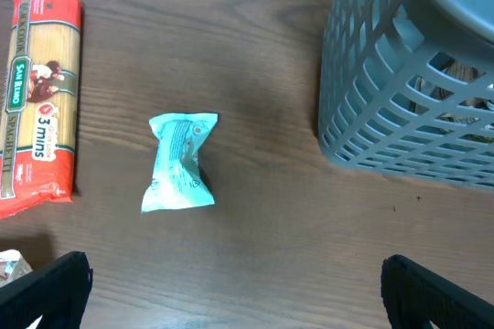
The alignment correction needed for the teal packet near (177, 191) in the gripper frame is 6.5 cm left and 9.7 cm down.
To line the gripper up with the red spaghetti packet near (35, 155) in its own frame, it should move 22.7 cm left and 6.5 cm down.
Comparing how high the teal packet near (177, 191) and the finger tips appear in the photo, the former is higher.
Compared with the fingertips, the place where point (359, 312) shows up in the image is lower.
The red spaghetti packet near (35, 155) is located 33.0 cm from the end effector's fingertips.
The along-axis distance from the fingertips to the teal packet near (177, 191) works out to 20.7 cm.
